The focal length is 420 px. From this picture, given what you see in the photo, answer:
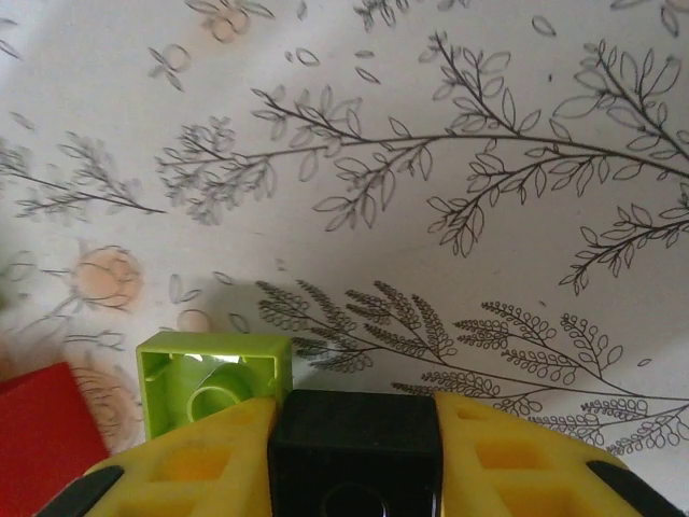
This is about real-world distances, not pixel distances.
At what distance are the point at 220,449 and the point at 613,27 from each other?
0.11 metres

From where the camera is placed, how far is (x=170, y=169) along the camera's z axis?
101 millimetres

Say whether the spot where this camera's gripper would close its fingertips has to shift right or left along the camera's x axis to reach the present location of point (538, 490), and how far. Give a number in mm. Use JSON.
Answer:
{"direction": "right", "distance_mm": 25}

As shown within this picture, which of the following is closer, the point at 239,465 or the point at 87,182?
the point at 239,465

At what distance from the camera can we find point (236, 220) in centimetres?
10.2

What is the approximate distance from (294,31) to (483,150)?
49 mm

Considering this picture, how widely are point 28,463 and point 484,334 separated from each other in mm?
113

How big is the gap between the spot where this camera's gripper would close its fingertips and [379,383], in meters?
0.01

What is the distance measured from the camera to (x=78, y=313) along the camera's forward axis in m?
0.11

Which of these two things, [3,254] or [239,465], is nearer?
[239,465]

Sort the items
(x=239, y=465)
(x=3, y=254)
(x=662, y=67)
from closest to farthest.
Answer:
1. (x=239, y=465)
2. (x=662, y=67)
3. (x=3, y=254)

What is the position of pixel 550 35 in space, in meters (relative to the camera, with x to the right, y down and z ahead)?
(0.042, -0.046, 0.086)

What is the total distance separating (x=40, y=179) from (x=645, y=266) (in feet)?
0.48

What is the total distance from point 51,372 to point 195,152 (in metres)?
0.07

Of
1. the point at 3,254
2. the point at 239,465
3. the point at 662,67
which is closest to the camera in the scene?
the point at 239,465

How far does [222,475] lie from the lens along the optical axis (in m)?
0.06

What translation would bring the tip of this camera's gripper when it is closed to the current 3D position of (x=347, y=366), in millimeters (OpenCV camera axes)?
(-1, -9, 12)

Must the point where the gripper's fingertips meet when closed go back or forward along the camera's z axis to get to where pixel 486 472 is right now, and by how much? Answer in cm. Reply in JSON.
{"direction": "back", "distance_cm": 3.2}

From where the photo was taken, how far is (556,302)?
0.315 ft

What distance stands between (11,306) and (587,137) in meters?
0.15

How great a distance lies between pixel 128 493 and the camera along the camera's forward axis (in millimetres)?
57

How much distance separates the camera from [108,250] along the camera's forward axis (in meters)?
0.11

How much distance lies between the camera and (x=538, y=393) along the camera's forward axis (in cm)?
10.0

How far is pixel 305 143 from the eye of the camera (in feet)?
0.32

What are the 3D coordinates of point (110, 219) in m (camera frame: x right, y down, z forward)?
(-0.060, -0.010, 0.106)

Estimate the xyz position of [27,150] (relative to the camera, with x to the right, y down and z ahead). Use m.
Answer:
(-0.081, -0.027, 0.105)
